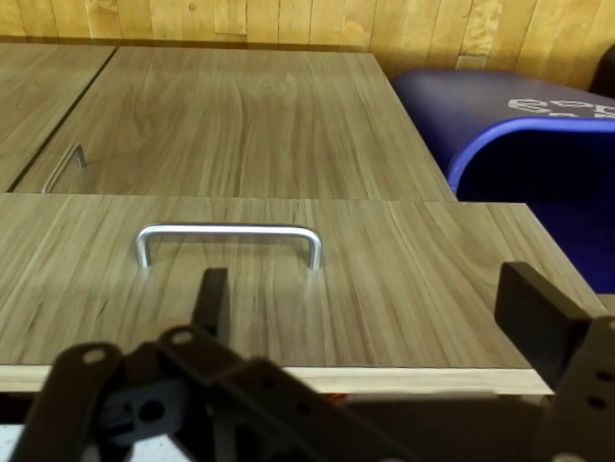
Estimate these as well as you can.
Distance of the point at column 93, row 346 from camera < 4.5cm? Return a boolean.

false

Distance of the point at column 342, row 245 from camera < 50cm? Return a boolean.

true

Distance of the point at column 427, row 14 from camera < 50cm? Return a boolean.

false

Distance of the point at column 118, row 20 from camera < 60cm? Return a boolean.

false

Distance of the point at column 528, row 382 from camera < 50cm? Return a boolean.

true

